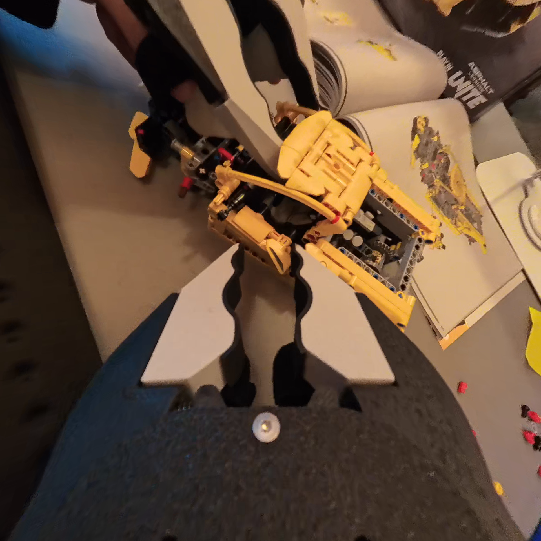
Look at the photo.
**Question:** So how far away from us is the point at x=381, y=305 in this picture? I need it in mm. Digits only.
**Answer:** 159

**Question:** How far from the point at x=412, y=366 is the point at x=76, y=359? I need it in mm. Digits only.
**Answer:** 162

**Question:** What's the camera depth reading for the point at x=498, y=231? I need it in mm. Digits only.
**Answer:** 301

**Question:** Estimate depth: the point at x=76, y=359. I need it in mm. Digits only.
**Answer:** 126

